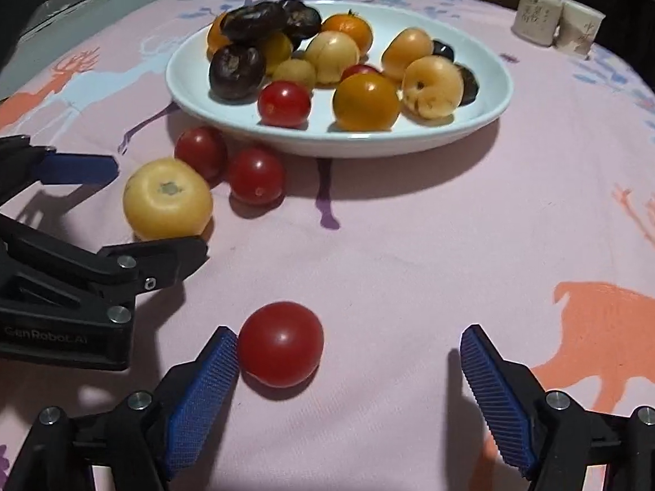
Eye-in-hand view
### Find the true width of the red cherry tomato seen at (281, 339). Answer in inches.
1.1 in

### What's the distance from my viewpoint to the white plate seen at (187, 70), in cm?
21.5 cm

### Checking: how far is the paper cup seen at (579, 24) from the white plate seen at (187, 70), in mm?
508 mm

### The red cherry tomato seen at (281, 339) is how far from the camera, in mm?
106 mm

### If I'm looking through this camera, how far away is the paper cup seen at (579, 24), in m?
0.350 m

